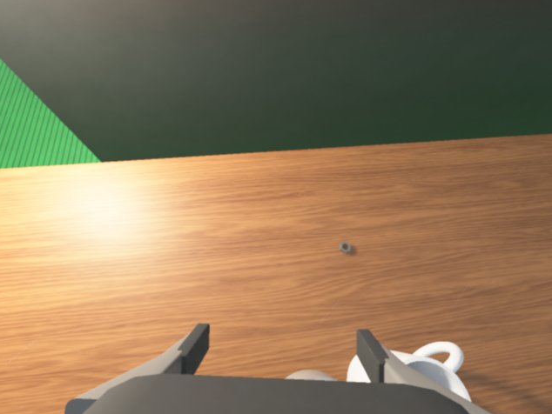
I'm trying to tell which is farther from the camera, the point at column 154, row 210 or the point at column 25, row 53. The point at column 25, row 53.
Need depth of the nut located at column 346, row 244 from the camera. 37.0 cm.
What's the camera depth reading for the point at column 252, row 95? 57.6 cm.
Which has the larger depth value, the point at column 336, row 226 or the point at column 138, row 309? The point at column 336, row 226.
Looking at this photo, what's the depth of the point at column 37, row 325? 31.6 cm.
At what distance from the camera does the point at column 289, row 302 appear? 34.1 cm.
